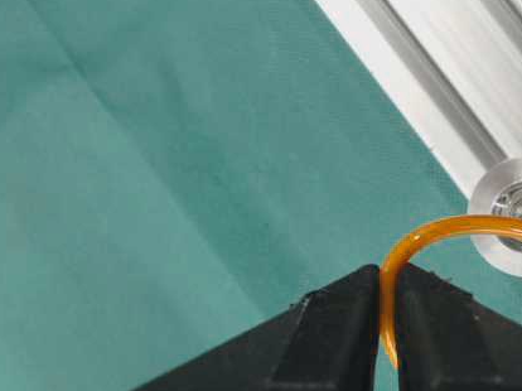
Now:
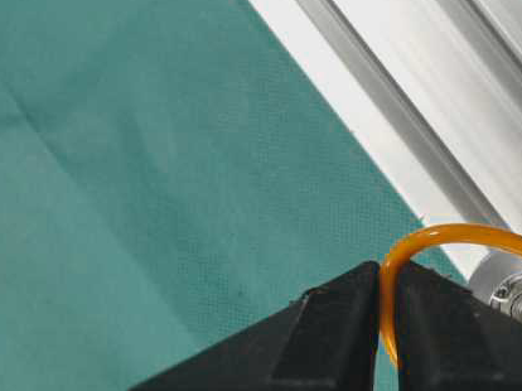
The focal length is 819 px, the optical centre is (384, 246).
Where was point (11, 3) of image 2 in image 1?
out of view
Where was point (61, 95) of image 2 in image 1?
[107, 45]
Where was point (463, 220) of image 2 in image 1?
[469, 151]
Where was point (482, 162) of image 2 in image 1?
[486, 100]
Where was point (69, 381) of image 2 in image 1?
[111, 305]
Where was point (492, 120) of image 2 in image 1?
[495, 63]
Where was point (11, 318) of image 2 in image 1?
[58, 248]
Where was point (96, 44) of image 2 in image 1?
out of view
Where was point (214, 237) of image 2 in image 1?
[245, 174]
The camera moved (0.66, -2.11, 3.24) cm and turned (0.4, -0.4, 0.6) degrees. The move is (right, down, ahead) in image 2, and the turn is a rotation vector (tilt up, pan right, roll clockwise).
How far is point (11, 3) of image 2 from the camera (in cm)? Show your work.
Match in image 1: out of view, so can't triangulate
Depth ~ 27.5 cm
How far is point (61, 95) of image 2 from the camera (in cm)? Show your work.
Match in image 1: (107, 45)
Lens distortion: small
With the camera's turn undone = (107, 45) rotated by (-0.4, 0.4, -0.6) degrees = (112, 54)
Parallax in x = 112 - 61 = 51 px
Pixels from centre = 112 - 384 = -272 px
Depth = (focal length * move right - pixels from centre * move ahead) / parallax = (819 * 0.66 - (-272) * 3.24) / 51 = (540.54 - (-881.28)) / 51 = 1421.82 / 51 = 27.9 cm
